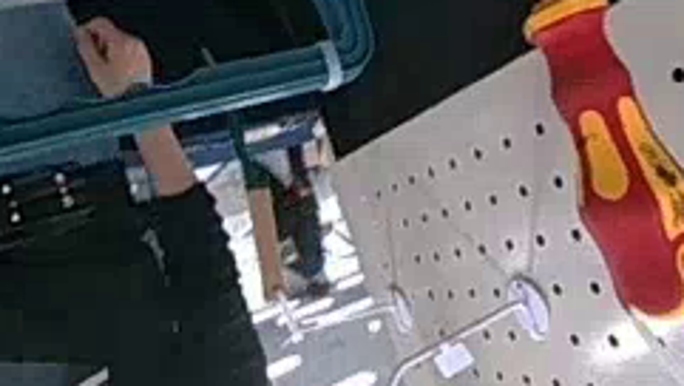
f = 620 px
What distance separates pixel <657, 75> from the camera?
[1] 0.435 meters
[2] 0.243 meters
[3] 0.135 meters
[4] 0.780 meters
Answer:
2
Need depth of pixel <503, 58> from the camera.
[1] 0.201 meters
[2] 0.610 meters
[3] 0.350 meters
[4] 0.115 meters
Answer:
3
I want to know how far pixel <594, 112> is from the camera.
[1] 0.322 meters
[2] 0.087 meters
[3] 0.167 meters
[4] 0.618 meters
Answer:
3
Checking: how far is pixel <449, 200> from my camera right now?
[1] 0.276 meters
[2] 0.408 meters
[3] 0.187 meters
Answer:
2
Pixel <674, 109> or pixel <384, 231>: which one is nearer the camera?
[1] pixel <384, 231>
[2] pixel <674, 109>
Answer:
2
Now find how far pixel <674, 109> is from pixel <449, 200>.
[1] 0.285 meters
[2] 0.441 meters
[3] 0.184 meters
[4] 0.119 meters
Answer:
3
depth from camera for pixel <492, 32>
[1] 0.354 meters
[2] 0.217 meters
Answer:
1
